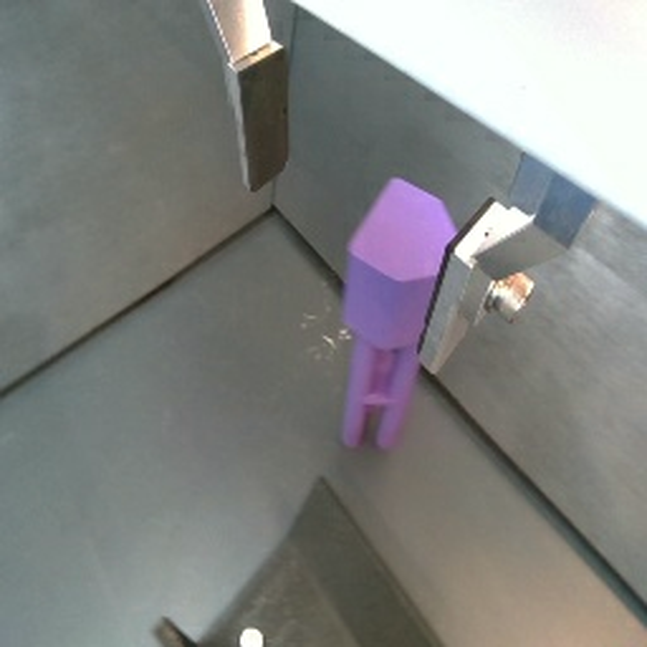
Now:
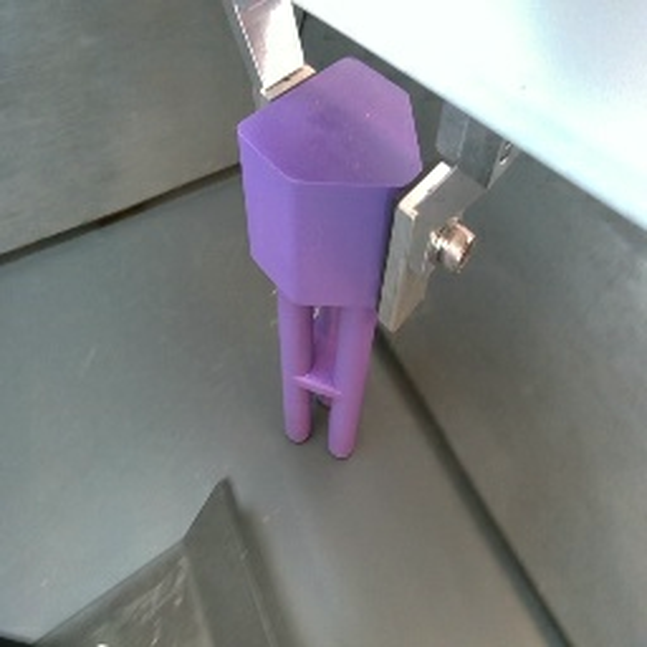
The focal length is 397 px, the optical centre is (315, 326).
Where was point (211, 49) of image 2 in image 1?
[214, 133]
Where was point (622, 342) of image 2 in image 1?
[571, 306]
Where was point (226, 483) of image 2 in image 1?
[322, 480]
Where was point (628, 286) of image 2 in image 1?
[569, 268]
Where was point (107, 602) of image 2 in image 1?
[243, 599]
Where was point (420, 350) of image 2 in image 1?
hidden
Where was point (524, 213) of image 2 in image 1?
hidden
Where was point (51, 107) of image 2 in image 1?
[91, 212]
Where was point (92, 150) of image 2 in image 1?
[128, 241]
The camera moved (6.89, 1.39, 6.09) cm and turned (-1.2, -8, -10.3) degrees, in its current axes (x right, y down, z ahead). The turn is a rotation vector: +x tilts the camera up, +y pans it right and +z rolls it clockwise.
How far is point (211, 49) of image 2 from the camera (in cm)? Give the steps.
Match in image 1: (214, 133)
Lens distortion: small, but non-square pixels can throw off triangulation
Estimated depth ≈ 32.2 cm
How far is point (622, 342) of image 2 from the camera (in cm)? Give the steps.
Match in image 1: (571, 306)
Lens distortion: small
With the camera's turn undone = (571, 306) rotated by (1.2, 8, 10.3) degrees = (658, 352)
Parallax in x = 658 - 622 = 36 px
Pixels from centre = 658 - 315 = 343 px
Depth = (focal length * move right - pixels from centre * move ahead) / parallax = (397 * 6.89 - 343 * 6.09) / 36 = (2735.33 - 2088.87) / 36 = 646.46 / 36 = 18.0 cm
